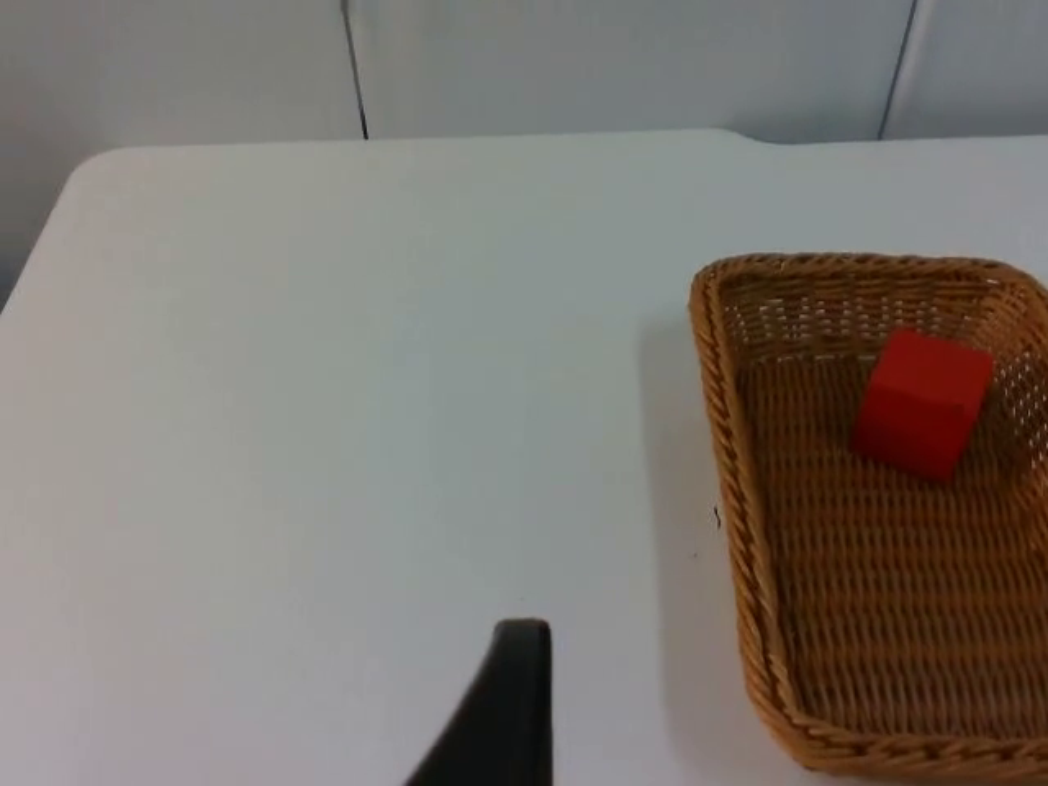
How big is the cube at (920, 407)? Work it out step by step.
Physical size: about 6.7 cm
Edge pixels: (899, 467), (944, 340)
Size in the image = sqrt((944 - 899)^2 + (467 - 340)^2) = 135 px
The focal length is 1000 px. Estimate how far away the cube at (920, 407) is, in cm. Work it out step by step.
Distance = focal length * physical size / size in the image = 1000 * 6.7 / 135 = 49.6 cm
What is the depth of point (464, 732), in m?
0.119
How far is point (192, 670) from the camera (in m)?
0.454
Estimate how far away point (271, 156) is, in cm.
75.9
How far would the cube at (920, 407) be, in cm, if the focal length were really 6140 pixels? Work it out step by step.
Distance = focal length * physical size / size in the image = 6140 * 6.7 / 135 = 304.7 cm
